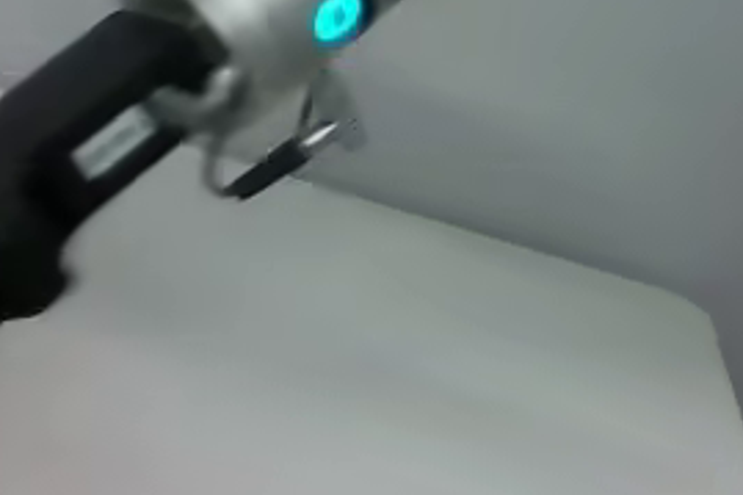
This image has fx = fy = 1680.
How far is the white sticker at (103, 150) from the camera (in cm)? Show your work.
Real span ≈ 2.2 cm
Endpoints: (80, 171), (147, 114)
Apparent span = √((147 − 80)² + (171 − 114)²) = 88 px
Depth = focal length × real span ÷ apparent span = 1680 × 2.2 ÷ 88 = 42.0 cm
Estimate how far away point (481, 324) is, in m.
0.725
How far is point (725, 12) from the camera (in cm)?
80.2
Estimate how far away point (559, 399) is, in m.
0.681
